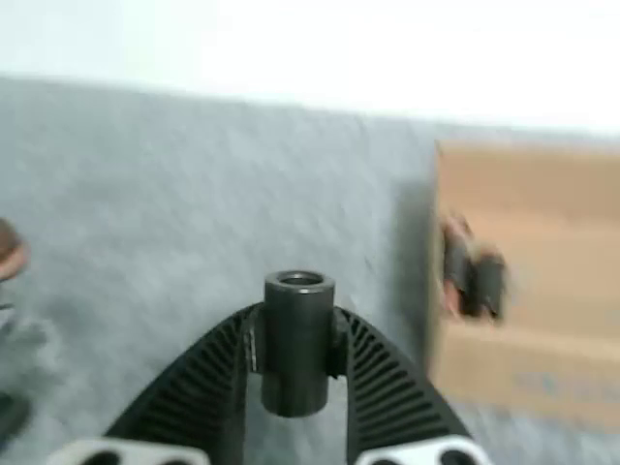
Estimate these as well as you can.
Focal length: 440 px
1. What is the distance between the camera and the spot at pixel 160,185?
35.8 cm.
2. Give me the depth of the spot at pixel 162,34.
46.3 cm.
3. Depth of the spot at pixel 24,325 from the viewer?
25.1 cm.
